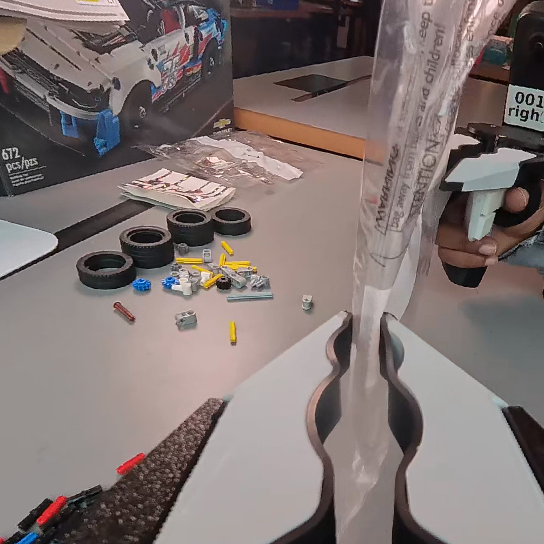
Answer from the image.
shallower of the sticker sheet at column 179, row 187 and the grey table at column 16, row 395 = grey table
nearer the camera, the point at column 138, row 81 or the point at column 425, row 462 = point at column 425, row 462
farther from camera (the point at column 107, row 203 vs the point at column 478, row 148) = point at column 107, row 203
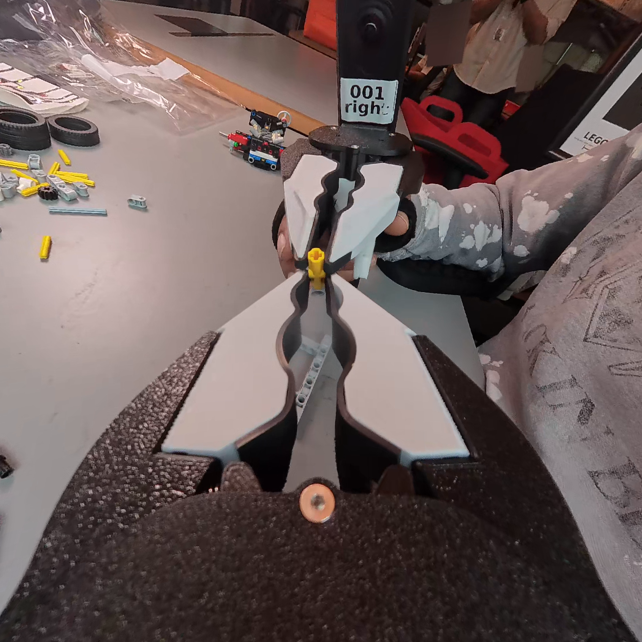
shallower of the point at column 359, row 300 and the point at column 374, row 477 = point at column 374, row 477
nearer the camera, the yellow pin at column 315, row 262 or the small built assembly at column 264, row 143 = yellow pin
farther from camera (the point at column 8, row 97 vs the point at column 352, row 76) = point at column 8, row 97
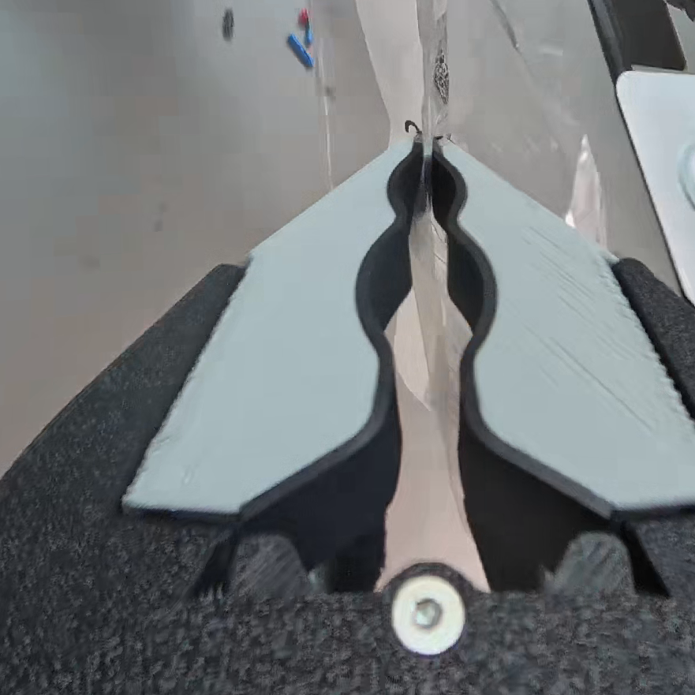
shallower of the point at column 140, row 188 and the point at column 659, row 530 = point at column 659, row 530
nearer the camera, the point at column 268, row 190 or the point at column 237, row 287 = point at column 237, row 287
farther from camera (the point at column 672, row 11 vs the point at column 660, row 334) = point at column 672, row 11
